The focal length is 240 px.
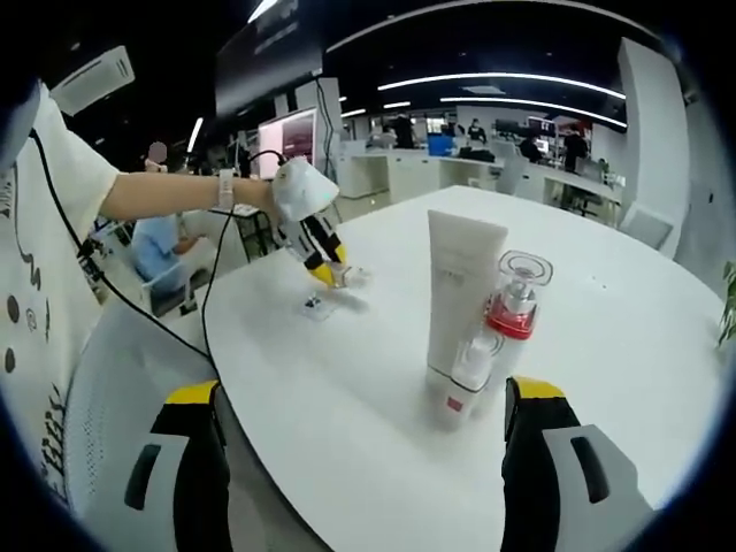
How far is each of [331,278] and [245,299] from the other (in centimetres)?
19.3

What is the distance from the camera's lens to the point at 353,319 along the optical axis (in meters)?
0.36

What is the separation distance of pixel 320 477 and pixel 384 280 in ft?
1.11

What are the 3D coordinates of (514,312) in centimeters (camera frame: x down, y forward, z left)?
(2.5, 14.5, -10.5)

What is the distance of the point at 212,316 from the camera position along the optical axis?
15.56 inches

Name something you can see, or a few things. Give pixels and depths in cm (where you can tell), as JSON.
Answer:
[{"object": "white tube", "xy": [460, 301], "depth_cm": 17.8}, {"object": "table", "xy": [644, 334]}]

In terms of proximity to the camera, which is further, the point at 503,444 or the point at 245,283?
the point at 245,283

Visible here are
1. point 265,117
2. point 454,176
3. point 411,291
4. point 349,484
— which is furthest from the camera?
point 265,117

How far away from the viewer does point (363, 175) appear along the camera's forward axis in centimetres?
362.3

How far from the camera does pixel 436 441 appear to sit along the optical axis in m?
0.19

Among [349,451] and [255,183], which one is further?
[255,183]

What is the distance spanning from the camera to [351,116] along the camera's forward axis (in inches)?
173.85

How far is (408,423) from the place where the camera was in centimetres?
21.2

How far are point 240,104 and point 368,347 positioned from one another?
0.86 m

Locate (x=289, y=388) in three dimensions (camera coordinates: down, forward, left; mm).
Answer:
(135, 263, 90)

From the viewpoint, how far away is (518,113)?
10.907ft

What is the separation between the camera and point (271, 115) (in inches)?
156.58

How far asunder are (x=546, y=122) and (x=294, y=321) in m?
5.30
